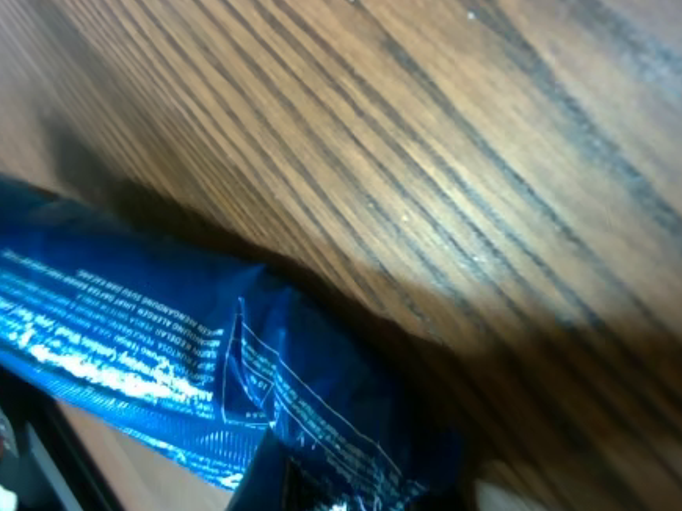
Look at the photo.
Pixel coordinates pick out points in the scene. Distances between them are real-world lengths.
How far do you reckon point (199, 193) is from point (409, 384)? Answer in a sentence. Answer: That's roughly 65 mm.
Checking: how far is point (126, 90) from point (483, 375)? Tell me briefly. Answer: Looks like 107 mm.
Depth ordering question: point (126, 90) in front of point (409, 384) relative to the camera? Answer: no
Which is the more distant of point (199, 193) and point (483, 375)? Answer in a sentence. Answer: The more distant is point (199, 193).
From this vantage point, how far off is point (558, 224)? Tell me briefly. Answer: About 63 mm from the camera.
From where this photo was taken, how far away is point (475, 22)? Tell me briefly. Answer: Close to 62 mm.
distance from camera to point (413, 52)? Tell me briefly. Answer: Close to 69 mm.
